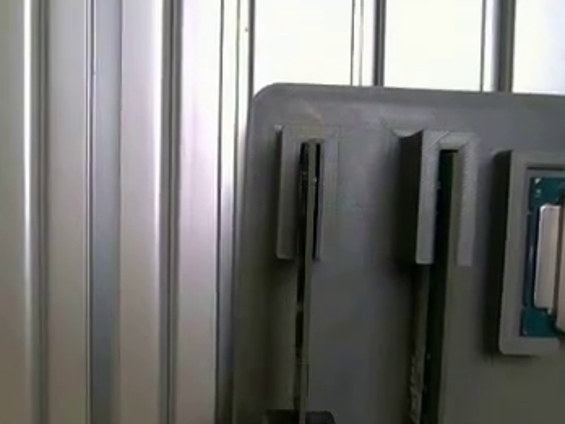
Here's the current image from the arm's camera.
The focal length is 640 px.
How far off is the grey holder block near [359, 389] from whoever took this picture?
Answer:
approximately 0.188 m
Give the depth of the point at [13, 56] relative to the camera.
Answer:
approximately 0.191 m
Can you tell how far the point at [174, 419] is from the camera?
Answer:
approximately 0.193 m
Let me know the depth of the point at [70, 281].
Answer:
approximately 0.192 m
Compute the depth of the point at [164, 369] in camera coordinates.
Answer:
approximately 0.194 m
